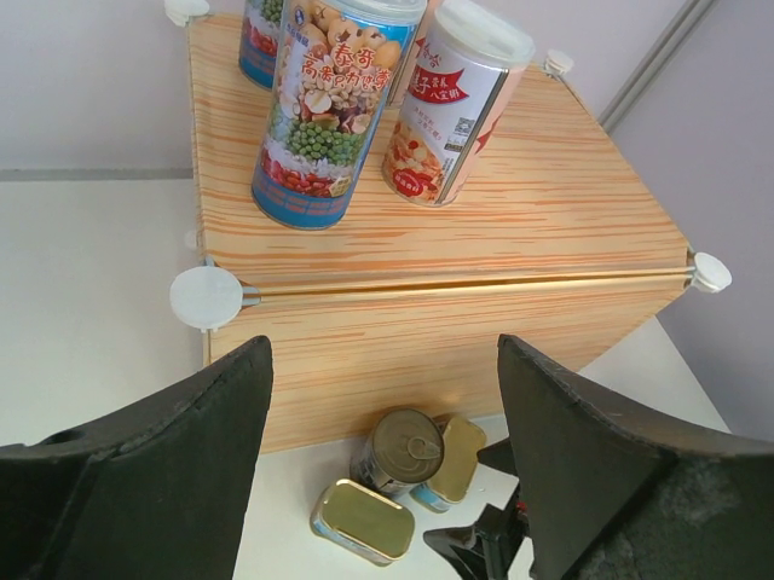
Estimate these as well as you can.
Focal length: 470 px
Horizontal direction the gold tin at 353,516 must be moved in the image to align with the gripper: right.
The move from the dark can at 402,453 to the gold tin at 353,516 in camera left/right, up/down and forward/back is 47 millimetres to the left, 65 millimetres down and 7 millimetres forward.
